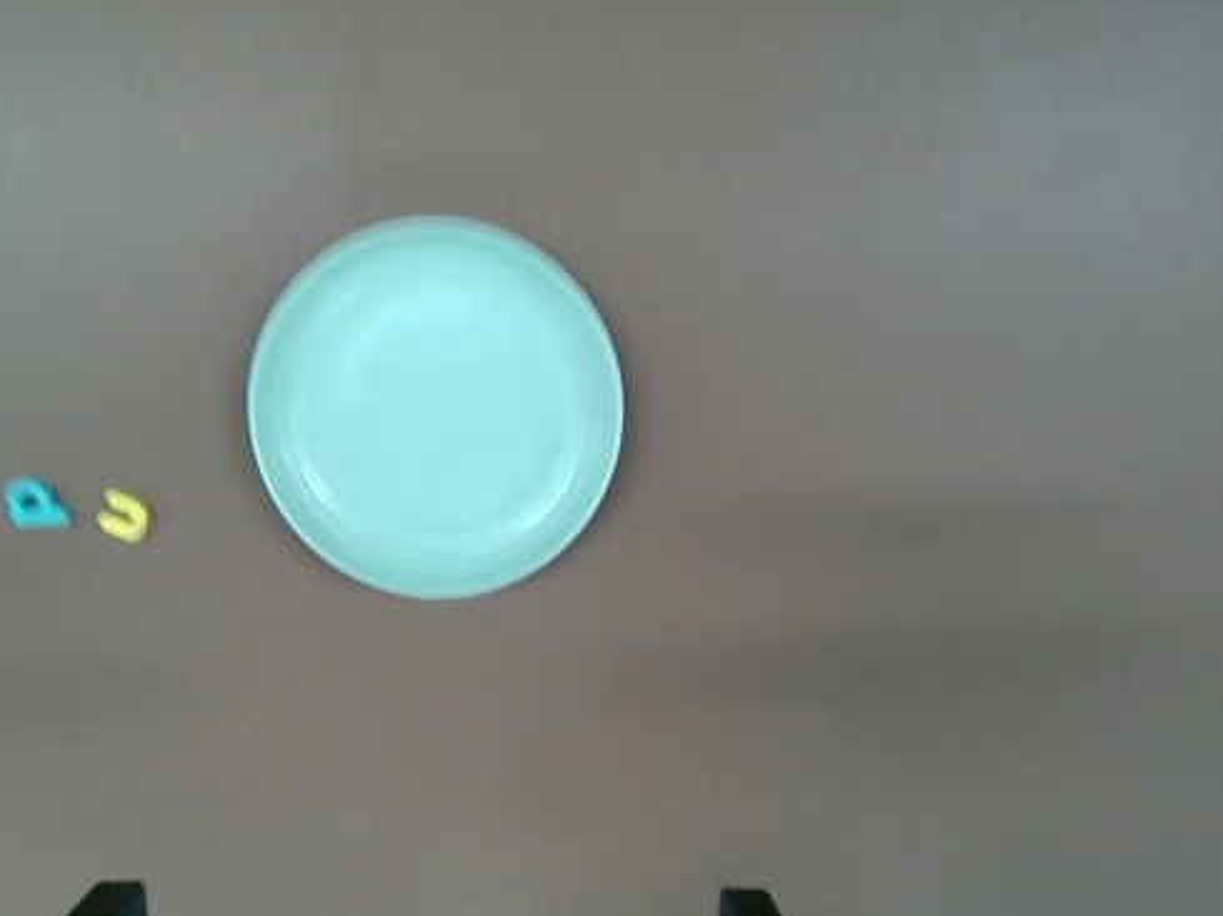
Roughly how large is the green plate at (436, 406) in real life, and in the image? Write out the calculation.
Actual span ≈ 20.3 cm
Opposite edges: (436, 216), (436, 599)
Span in the image = 599 − 216 = 383 px
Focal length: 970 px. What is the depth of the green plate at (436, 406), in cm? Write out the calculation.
Depth = focal length × actual span / span in the image = 970 × 20.3 / 383 = 51.4 cm
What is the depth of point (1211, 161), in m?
0.500
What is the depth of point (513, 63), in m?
0.490
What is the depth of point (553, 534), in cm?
53.7
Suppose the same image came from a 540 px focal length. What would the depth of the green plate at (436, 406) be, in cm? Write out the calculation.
Depth = focal length × actual span / span in the image = 540 × 20.3 / 383 = 28.6 cm
